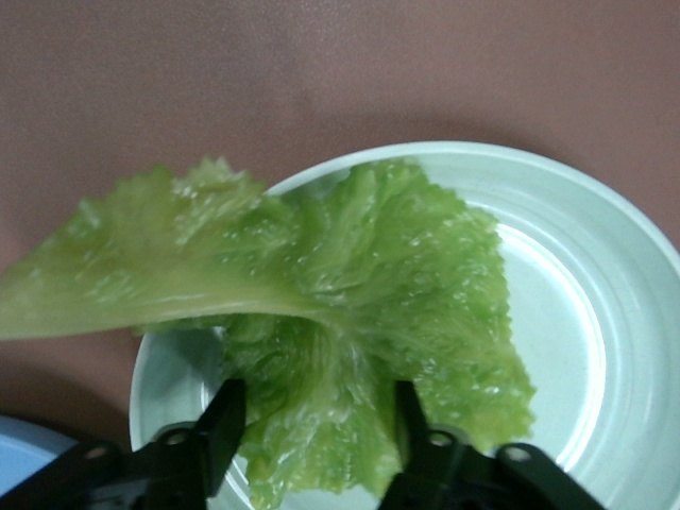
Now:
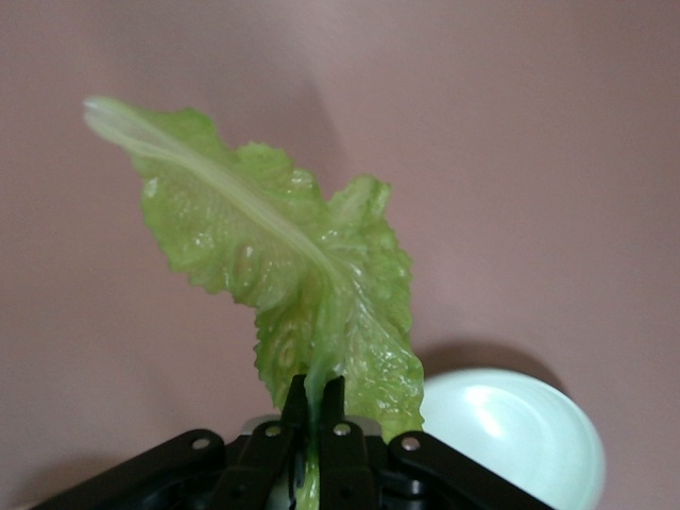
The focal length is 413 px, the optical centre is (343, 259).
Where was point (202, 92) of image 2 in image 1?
out of view
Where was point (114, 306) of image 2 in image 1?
out of view
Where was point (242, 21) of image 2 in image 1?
out of view
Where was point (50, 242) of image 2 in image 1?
out of view
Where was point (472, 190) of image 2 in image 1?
out of view
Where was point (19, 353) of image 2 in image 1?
out of view
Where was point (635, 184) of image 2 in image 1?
out of view
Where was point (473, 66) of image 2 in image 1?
out of view
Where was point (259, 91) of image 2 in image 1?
out of view
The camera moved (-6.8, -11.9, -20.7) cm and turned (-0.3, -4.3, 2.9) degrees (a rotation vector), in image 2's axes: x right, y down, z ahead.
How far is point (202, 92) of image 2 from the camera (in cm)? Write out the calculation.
In image 1: out of view, so can't triangulate
Depth by eye ≈ 29.9 cm
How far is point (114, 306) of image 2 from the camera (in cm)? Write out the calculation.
In image 1: out of view, so can't triangulate
Depth by eye ≈ 34.4 cm
